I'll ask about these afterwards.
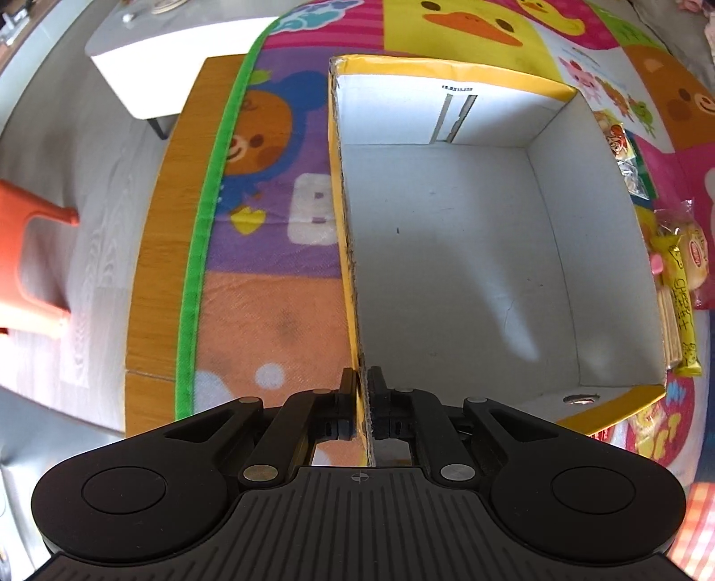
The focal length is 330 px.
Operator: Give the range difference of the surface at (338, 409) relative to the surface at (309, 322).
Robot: -8.6 centimeters
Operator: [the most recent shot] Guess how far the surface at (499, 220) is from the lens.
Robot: 19.4 centimeters
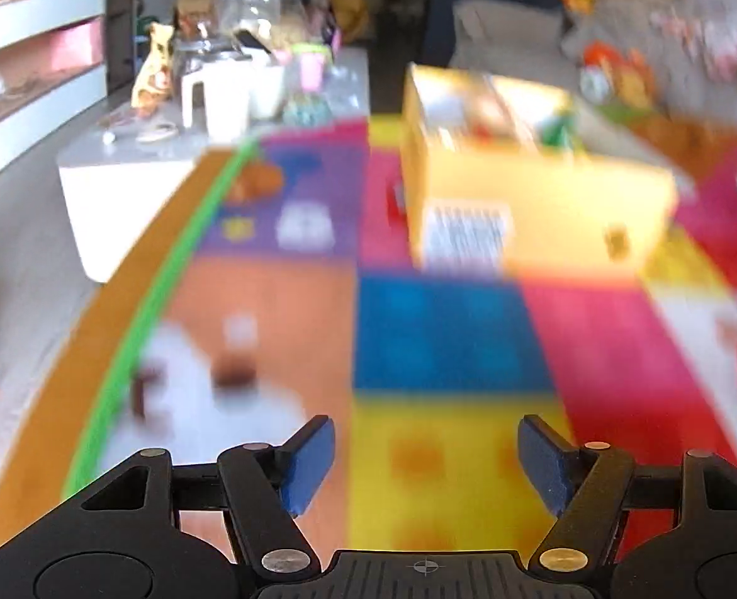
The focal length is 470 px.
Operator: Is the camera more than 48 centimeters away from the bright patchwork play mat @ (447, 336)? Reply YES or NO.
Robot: NO
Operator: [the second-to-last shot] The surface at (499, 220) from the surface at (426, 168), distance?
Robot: 5.6 centimeters
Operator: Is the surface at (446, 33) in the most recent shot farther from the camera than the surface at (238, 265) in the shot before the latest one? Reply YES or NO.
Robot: YES
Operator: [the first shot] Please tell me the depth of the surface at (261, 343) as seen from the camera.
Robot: 18.4 centimeters
